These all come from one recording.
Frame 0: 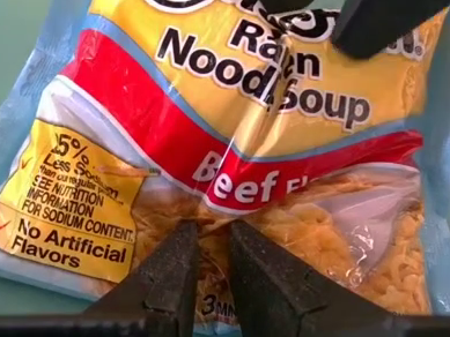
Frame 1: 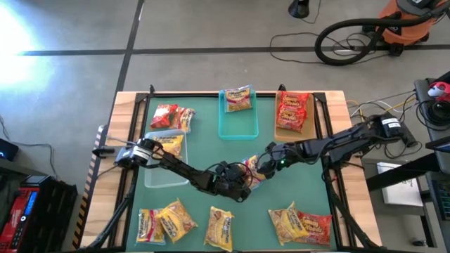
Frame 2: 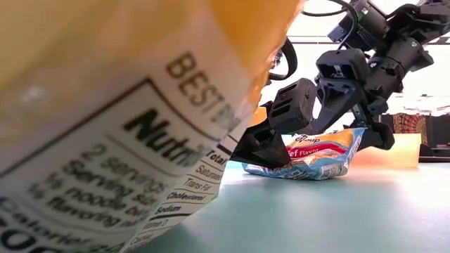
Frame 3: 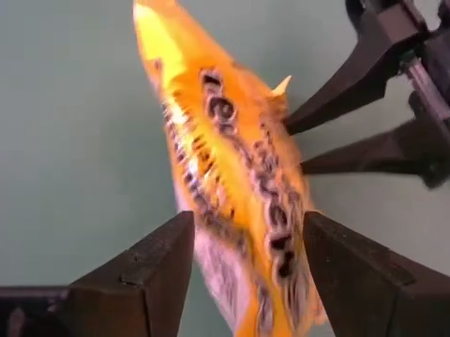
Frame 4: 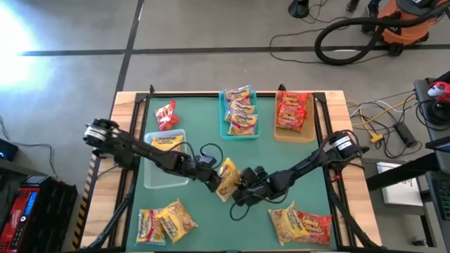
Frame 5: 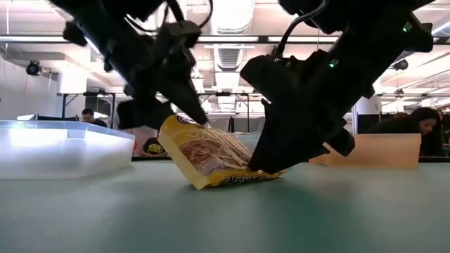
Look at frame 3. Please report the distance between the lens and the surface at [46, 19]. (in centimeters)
15.4 centimetres
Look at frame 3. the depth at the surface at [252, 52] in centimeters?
21.4 centimetres
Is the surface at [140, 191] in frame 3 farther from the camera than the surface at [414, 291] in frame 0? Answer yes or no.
yes
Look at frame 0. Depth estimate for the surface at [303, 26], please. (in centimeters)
9.3 centimetres
